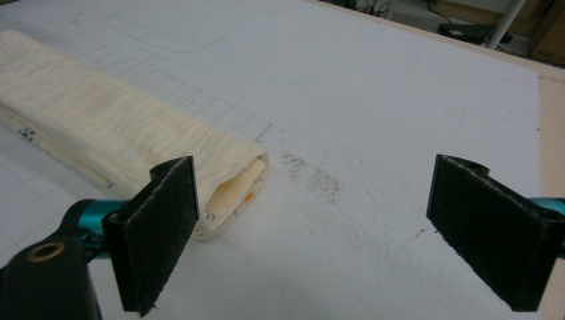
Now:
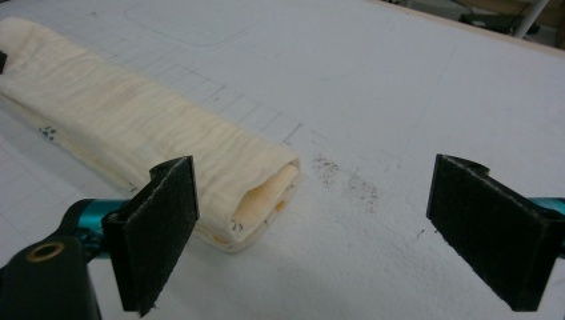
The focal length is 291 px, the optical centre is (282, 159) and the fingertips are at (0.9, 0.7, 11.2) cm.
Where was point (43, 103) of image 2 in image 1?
[26, 106]
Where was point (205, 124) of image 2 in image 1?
[180, 124]
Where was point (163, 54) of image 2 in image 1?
[142, 59]
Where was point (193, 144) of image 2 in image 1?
[170, 144]
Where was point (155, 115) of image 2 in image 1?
[134, 117]
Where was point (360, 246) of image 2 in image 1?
[321, 232]
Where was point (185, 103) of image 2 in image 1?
[162, 105]
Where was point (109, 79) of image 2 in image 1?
[89, 83]
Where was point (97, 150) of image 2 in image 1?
[80, 151]
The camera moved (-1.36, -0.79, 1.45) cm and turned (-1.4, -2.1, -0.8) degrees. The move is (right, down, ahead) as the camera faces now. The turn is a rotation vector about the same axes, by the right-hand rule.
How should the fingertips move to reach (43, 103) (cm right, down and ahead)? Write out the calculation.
Same point in image 1: (26, 106)
Lens distortion: small
With the camera's turn undone = (26, 106) rotated by (1.4, 2.1, 0.8) degrees = (44, 97)
Disparity in y = 97 - 103 = -6 px, too small to triangulate
Depth by eye ~ 19.8 cm
Right of the camera ~ -16.5 cm
Down from the camera ~ -3.9 cm
From the fingertips = (right, down, depth) - fingertips = (-16.5, -3.9, 19.8) - (0.9, 0.7, 11.2) = (-17.4, -4.6, 8.6) cm
Would closing now pinch that exact spot? no
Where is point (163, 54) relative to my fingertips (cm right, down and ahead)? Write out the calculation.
Same point in image 1: (142, 59)
Lens distortion: small
With the camera's turn undone = (142, 59) rotated by (1.4, 2.1, 0.8) degrees = (155, 51)
Disparity in x = 155 - 163 = -8 px, too small to triangulate
Depth by eye ~ 28.0 cm
Right of the camera = (x - centre x) * depth / focal length = (163 - 282) * 28.0 / 291 = -11.5 cm
Down from the camera = (y - centre y) * depth / focal length = (54 - 159) * 28.0 / 291 = -10.1 cm
From the fingertips = (right, down, depth) - fingertips = (-11.5, -10.1, 28.0) - (0.9, 0.7, 11.2) = (-12.4, -10.8, 16.8) cm
Would closing now pinch that exact spot? no
